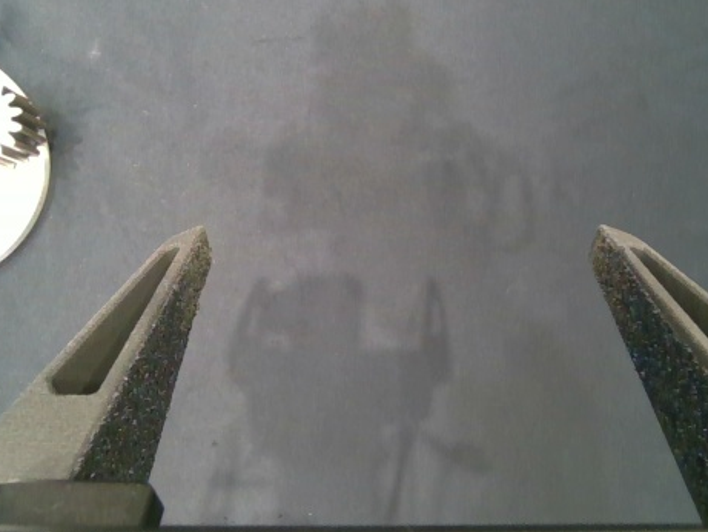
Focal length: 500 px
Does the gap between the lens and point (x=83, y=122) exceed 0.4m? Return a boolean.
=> false
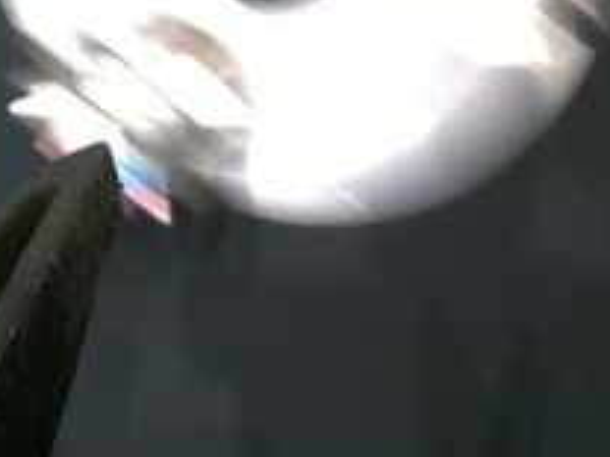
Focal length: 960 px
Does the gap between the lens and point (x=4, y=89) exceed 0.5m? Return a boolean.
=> false
